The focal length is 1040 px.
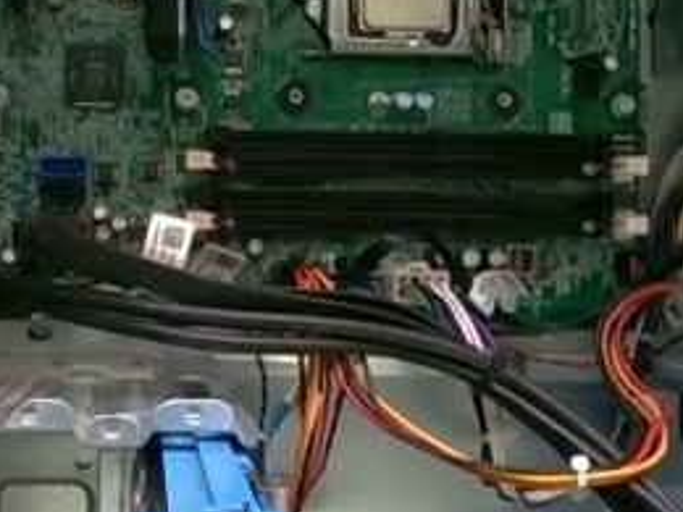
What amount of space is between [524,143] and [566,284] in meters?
0.05

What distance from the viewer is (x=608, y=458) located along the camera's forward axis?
31.1cm

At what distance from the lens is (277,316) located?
0.30 m

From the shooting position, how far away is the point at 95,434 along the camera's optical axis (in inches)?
8.69

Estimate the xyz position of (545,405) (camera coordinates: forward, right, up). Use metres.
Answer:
(0.318, 0.058, -0.044)

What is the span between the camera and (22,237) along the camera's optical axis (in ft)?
1.11

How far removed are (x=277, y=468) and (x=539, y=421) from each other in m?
0.08

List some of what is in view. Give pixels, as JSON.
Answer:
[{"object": "orange cables", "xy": [524, 479]}]

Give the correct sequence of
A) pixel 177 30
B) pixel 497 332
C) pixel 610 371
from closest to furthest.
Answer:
pixel 177 30 → pixel 610 371 → pixel 497 332

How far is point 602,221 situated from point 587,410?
6.8 cm

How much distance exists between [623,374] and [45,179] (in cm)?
20.2

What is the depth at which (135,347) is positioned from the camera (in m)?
0.37

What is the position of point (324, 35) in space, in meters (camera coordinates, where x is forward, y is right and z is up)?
(0.373, -0.007, 0.078)

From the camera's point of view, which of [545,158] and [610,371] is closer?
[610,371]

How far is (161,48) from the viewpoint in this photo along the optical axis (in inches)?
12.63

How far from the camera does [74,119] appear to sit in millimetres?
357

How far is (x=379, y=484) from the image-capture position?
1.296 feet

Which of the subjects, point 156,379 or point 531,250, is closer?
point 156,379
